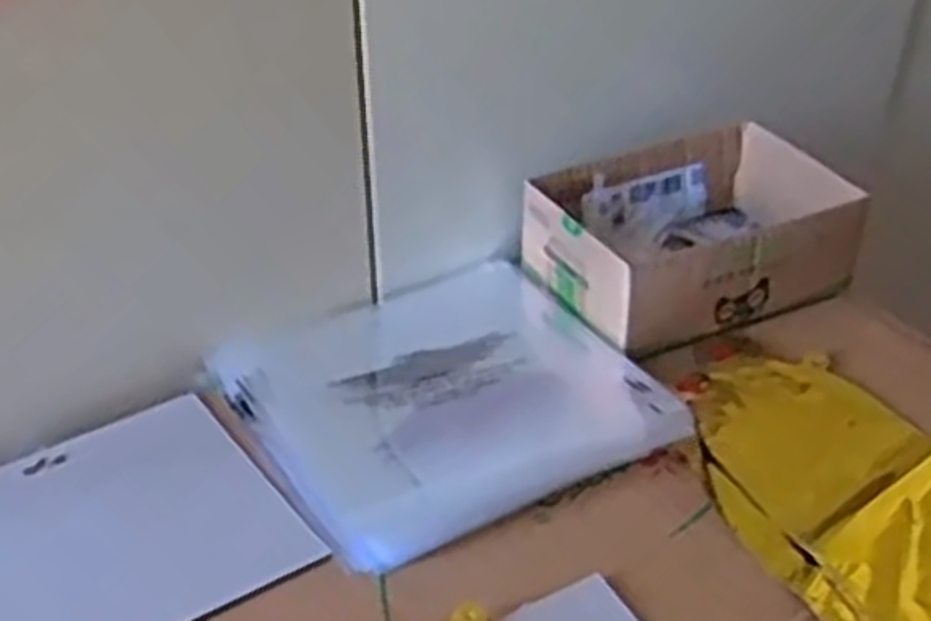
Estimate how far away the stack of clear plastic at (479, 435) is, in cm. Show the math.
Endpoints: (296, 503), (625, 354)
Physical span ≈ 21.3 cm
Span in the image = √((625 − 296)² + (503 − 354)²) = 361 px
Focal length ≈ 1200 px
Depth = focal length × physical span ÷ span in the image = 1200 × 21.3 ÷ 361 = 70.8 cm
